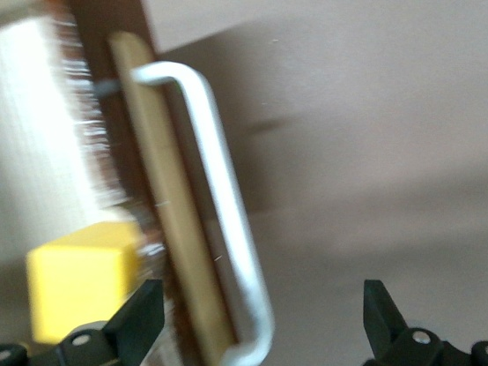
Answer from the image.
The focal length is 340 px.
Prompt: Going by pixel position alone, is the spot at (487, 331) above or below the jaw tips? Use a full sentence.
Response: In the shot, the spot at (487, 331) is below the jaw tips.

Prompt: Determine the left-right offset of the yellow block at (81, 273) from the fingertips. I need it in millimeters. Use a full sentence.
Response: To be in line with the yellow block at (81, 273), the fingertips should slide 89 mm left.

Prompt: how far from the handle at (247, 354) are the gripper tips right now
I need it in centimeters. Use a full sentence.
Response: The separation between the fingertips and the handle at (247, 354) measures 4.6 cm.

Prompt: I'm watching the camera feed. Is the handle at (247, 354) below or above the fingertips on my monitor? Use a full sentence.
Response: The handle at (247, 354) appears below the fingertips in the image.

